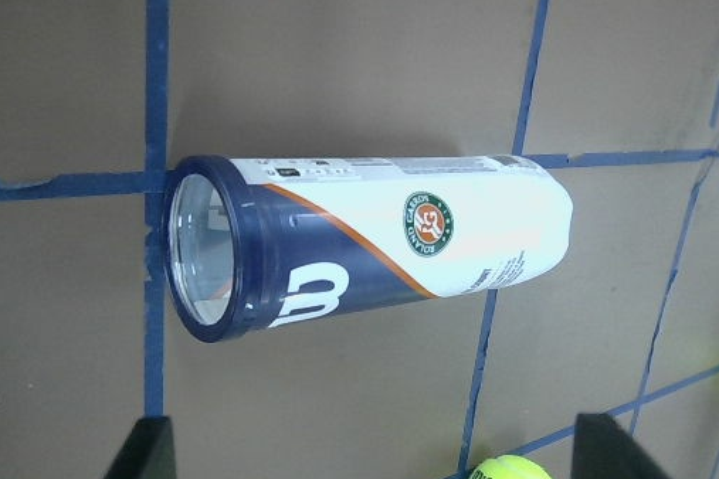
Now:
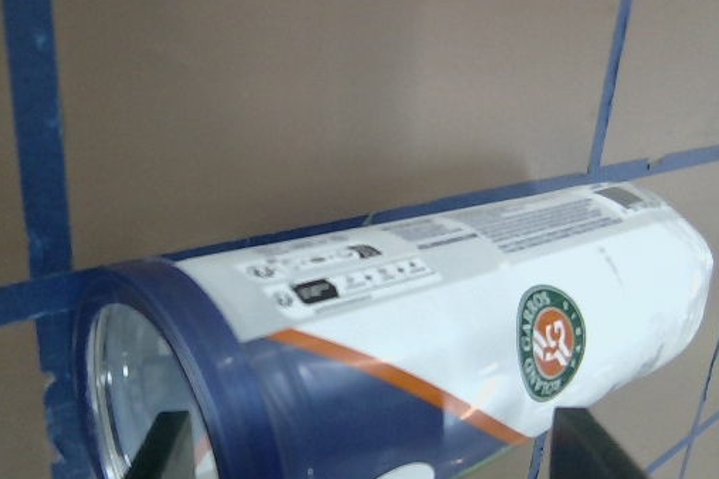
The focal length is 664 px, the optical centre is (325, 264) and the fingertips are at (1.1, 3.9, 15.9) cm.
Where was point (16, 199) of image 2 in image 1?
[142, 126]
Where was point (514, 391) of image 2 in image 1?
[400, 243]
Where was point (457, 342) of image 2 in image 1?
[364, 207]
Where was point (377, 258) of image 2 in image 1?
[326, 165]
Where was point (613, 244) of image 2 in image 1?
[483, 180]
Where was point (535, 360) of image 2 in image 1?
[415, 229]
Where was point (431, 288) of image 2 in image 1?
[353, 181]
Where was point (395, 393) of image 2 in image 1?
[324, 222]
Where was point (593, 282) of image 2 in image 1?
[465, 200]
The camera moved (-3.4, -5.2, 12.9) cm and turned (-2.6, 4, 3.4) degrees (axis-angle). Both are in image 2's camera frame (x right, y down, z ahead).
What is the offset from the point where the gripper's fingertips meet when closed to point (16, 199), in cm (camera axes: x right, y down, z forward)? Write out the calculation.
Match in image 1: (142, 126)
Lens distortion: small
With the camera's turn undone = (142, 126) rotated by (2.6, -4, -3.4) degrees = (80, 104)
Shift in y = 104 - 199 = -95 px
Pixels from centre = 104 - 264 = -160 px
Depth = (focal length * move down - pixels from centre * move ahead) / shift = (664 * (-5.2) - (-160) * 12.9) / (-95) = (-3452.8 - (-2064)) / (-95) = -1388.8 / (-95) = 14.6 cm
Right of the camera = (x - centre x) * depth / focal length = (16 - 325) * 14.6 / 664 = -6.8 cm
Down from the camera = (y - centre y) * depth / focal length = (199 - 264) * 14.6 / 664 = -1.4 cm
Offset = (right, down, depth) - fingertips = (-6.8, -1.4, 14.6) - (1.1, 3.9, 15.9) = (-7.9, -5.3, -1.3) cm
Between the fingers? no
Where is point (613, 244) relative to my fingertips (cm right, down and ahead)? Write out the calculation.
Match in image 1: (483, 180)
Lens distortion: small
With the camera's turn undone = (483, 180) rotated by (2.6, -4, -3.4) degrees = (430, 143)
Shift in x = 430 - 613 = -183 px
Pixels from centre = 430 - 325 = 105 px
Depth = (focal length * move right - pixels from centre * move ahead) / shift = (664 * (-3.4) - 105 * 12.9) / (-183) = (-2257.6 - 1354.5) / (-183) = -3612.1 / (-183) = 19.7 cm
Right of the camera = (x - centre x) * depth / focal length = (613 - 325) * 19.7 / 664 = 8.5 cm
Down from the camera = (y - centre y) * depth / focal length = (244 - 264) * 19.7 / 664 = -0.6 cm
Offset = (right, down, depth) - fingertips = (8.5, -0.6, 19.7) - (1.1, 3.9, 15.9) = (7.4, -4.5, 3.8) cm
Between the fingers? no
